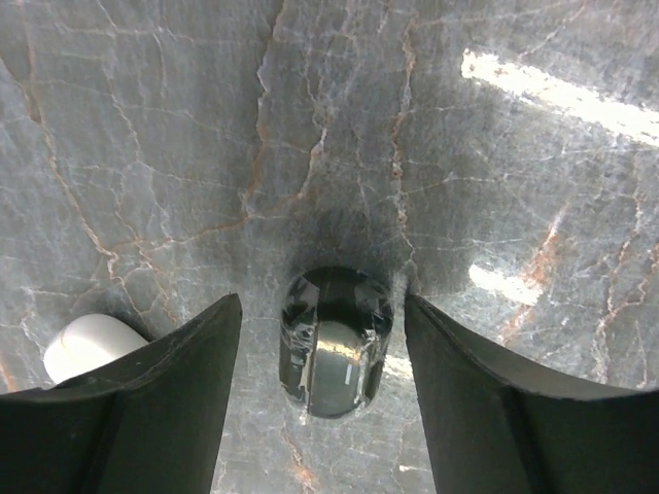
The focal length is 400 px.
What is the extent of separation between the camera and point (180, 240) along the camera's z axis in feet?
0.509

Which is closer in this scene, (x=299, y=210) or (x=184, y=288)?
(x=299, y=210)

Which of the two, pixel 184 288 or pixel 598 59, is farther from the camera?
pixel 184 288

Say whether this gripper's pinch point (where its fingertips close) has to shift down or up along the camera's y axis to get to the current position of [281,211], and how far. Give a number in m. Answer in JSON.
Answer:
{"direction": "up", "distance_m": 0.034}

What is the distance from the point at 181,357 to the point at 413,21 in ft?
0.341

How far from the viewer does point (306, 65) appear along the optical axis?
11.8cm

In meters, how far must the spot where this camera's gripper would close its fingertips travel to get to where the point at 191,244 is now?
0.056

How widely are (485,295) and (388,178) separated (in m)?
0.057

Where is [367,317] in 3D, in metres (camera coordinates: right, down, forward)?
(0.013, 0.023, 0.131)

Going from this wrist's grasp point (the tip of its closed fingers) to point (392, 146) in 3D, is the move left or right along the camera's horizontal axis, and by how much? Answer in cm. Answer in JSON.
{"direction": "right", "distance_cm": 2.2}

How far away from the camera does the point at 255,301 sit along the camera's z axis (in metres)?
0.163

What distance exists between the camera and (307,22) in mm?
112

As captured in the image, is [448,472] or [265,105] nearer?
[448,472]

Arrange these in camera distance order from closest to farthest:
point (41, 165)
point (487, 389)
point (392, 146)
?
point (487, 389)
point (392, 146)
point (41, 165)

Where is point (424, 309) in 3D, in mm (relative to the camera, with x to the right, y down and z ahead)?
(30, 19, 125)

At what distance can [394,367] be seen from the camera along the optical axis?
0.169 m

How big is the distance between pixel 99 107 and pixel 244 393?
0.136 meters

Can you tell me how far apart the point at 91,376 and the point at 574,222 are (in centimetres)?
13.8

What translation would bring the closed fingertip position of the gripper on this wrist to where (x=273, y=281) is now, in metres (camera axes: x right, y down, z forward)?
(-0.019, -0.008, 0.009)

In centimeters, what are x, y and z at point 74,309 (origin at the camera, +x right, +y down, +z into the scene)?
(-11.6, 2.8, 18.3)

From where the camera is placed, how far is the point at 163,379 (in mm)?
78

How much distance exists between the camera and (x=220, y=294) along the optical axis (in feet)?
0.541

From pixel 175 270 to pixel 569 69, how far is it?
0.491 feet

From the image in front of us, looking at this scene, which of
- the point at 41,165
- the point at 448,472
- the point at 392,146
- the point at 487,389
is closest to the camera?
the point at 487,389

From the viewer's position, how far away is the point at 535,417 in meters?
0.057

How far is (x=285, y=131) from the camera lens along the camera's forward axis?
0.420 feet

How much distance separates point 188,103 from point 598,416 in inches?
5.12
